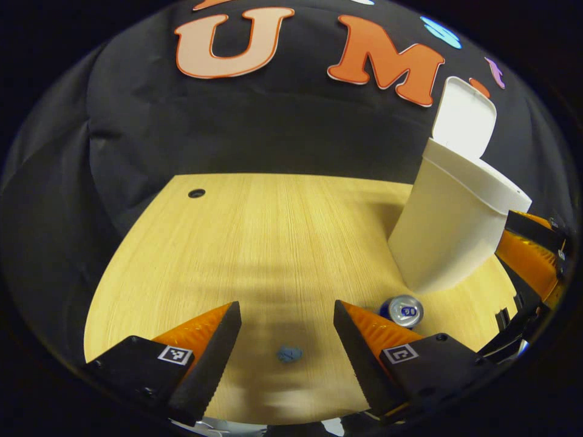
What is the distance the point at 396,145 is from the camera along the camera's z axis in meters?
0.49

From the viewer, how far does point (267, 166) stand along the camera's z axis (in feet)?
1.75

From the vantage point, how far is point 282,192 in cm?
44.7

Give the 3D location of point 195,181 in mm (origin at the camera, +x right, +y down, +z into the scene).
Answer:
(-259, -115, 474)

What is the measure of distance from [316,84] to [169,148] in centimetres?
43.9

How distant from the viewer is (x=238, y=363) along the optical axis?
0.488 feet

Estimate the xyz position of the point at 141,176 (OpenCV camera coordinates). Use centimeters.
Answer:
(-47.1, -15.3, 46.5)

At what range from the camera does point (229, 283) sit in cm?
23.7

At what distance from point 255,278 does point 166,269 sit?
0.14 metres

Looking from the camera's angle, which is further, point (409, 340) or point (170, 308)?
point (170, 308)

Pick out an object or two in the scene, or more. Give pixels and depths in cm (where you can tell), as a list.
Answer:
- table [261, 243]: 30.4 cm
- pop can [402, 311]

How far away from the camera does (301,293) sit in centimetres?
23.7

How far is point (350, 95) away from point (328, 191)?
0.30 metres

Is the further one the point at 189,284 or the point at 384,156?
the point at 384,156

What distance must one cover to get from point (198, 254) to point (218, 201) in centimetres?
16.6

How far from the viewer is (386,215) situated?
420 millimetres

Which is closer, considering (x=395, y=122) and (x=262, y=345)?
(x=262, y=345)

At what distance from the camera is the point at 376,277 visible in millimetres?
271
